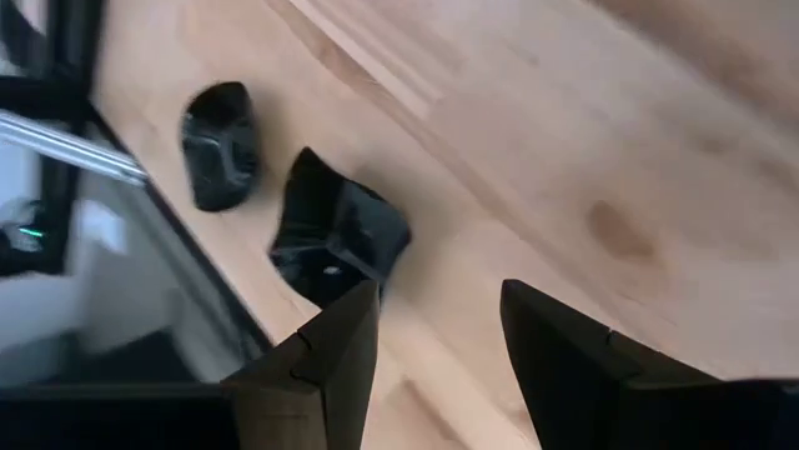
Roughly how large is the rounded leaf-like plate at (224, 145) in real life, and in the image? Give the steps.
Real size ≈ 8.4 cm
Opposite edges: (208, 89), (235, 205)
Size in pixels = sqrt((235 - 208)^2 + (205 - 89)^2) = 119 px
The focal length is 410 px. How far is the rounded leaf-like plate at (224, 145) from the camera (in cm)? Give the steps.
Depth = focal length * real size / size in pixels = 410 * 8.4 / 119 = 28.9 cm
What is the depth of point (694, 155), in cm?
16.0
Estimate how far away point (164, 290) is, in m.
0.426
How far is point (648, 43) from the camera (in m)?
0.161
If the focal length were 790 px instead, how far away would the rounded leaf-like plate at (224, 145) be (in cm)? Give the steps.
Depth = focal length * real size / size in pixels = 790 * 8.4 / 119 = 55.8 cm
